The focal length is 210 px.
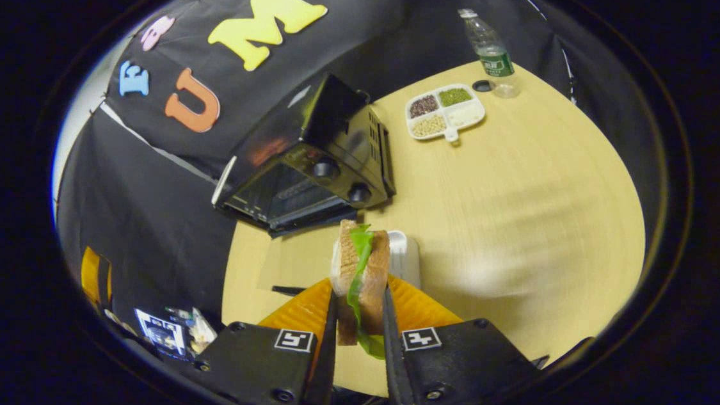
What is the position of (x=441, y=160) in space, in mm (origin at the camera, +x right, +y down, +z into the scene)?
(135, -77, 313)

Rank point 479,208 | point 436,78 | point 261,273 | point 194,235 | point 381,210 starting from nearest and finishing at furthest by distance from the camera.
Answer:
1. point 479,208
2. point 381,210
3. point 436,78
4. point 261,273
5. point 194,235

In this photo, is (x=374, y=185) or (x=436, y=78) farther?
(x=436, y=78)

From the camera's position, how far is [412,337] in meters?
0.063

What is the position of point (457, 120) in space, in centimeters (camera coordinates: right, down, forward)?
(17.6, -16.3, 30.9)

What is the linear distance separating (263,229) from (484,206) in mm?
476

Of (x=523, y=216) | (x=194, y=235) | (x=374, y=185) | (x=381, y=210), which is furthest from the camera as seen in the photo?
(x=194, y=235)

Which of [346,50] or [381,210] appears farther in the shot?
[346,50]

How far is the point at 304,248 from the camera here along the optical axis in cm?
43.1

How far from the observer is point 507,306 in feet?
0.530

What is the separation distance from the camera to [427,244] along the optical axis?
0.271 m

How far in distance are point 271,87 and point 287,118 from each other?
0.387 meters

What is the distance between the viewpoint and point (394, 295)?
10.9 centimetres

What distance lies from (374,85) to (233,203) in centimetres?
53.4

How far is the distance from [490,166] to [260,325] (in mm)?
325

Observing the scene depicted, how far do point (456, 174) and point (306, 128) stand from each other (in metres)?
0.225

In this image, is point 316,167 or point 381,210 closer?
point 316,167

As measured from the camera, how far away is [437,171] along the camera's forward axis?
1.020 feet

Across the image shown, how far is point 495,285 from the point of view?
18.6cm

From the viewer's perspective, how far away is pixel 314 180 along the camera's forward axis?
277 millimetres

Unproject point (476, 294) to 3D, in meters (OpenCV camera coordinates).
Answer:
(0.141, 0.128, 0.196)

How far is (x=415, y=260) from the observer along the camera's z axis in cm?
24.6

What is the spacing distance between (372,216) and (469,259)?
0.604ft
